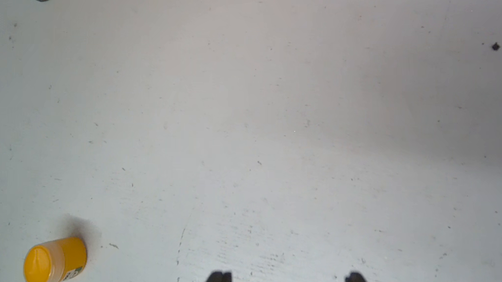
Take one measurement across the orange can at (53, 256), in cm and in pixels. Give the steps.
Actual size ≈ 3.2 cm
Edge pixels: (50, 241), (60, 281)
Size in the image = √((60 - 50)² + (281 - 241)²) = 41 px
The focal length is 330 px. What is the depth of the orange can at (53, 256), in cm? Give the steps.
Distance = focal length · actual size / size in the image = 330 · 3.2 / 41 = 25.8 cm
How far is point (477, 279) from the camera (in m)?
0.205
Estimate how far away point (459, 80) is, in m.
0.225
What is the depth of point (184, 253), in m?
0.270
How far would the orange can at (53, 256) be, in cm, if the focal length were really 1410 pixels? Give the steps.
Distance = focal length · actual size / size in the image = 1410 · 3.2 / 41 = 110.0 cm
